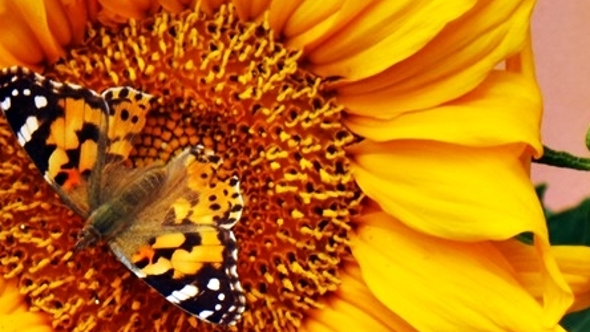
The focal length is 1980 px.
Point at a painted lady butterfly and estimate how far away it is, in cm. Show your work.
Pixel: (128, 195)
Endpoints: (8, 68), (245, 304)
Span in pixels = sqrt((245 - 8)**2 + (304 - 68)**2) = 334 px
Actual span ~ 5.8 cm
Depth = focal length * actual span / span in pixels = 1980 * 5.8 / 334 = 34.4 cm
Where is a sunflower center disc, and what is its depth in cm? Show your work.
Pixel: (253, 146)
Endpoints: (56, 327), (306, 72)
Span in pixels = sqrt((306 - 56)**2 + (327 - 72)**2) = 357 px
Actual span ~ 6.2 cm
Depth = focal length * actual span / span in pixels = 1980 * 6.2 / 357 = 34.4 cm
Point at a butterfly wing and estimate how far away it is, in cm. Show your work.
Pixel: (192, 241)
Endpoints: (186, 150), (196, 316)
Span in pixels = sqrt((196 - 186)**2 + (316 - 150)**2) = 166 px
Actual span ~ 2.9 cm
Depth = focal length * actual span / span in pixels = 1980 * 2.9 / 166 = 34.6 cm
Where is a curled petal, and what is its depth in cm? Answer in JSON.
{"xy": [465, 292], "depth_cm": 32.5}
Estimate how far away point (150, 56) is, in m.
0.344
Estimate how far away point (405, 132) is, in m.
0.332
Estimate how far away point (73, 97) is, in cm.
34.1
